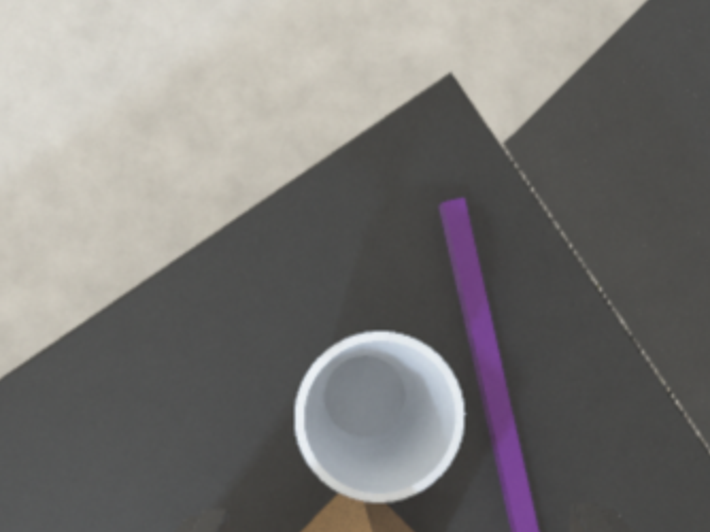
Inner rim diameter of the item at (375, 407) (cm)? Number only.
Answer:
5
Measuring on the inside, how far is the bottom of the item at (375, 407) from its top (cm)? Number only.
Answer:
7
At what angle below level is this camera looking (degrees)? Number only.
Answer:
84
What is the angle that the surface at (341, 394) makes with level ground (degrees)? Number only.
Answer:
0
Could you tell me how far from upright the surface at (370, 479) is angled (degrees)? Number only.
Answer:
4
